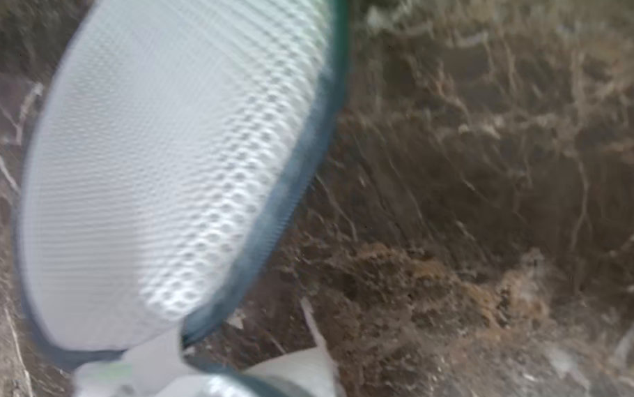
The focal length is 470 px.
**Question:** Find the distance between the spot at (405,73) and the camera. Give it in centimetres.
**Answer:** 16.1 cm

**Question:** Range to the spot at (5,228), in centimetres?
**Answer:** 32.9 cm

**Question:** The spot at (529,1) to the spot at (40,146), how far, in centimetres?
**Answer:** 18.9 cm

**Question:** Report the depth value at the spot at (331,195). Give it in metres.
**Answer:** 0.181 m

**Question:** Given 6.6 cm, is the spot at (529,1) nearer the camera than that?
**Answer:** no

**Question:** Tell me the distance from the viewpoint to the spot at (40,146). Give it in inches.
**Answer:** 8.2 in

